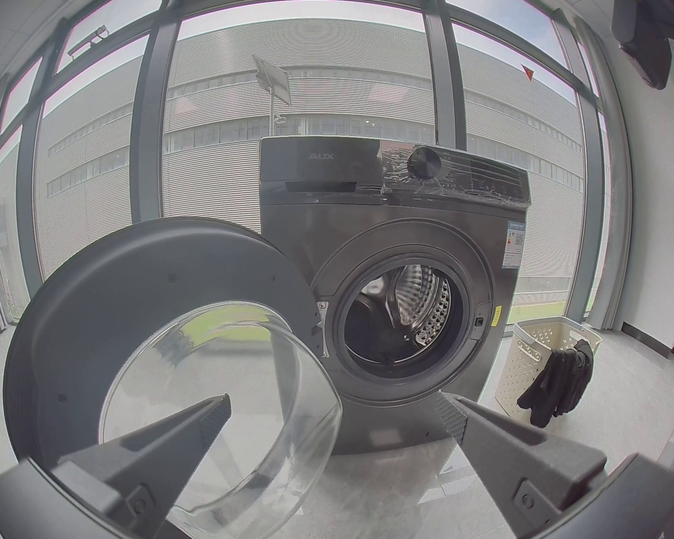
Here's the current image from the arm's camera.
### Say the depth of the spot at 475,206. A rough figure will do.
approx. 40 cm

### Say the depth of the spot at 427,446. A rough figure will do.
approx. 58 cm

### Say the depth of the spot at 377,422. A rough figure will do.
approx. 52 cm

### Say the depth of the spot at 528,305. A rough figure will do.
approx. 132 cm

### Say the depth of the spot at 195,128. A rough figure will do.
approx. 89 cm

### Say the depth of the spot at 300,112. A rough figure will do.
approx. 92 cm

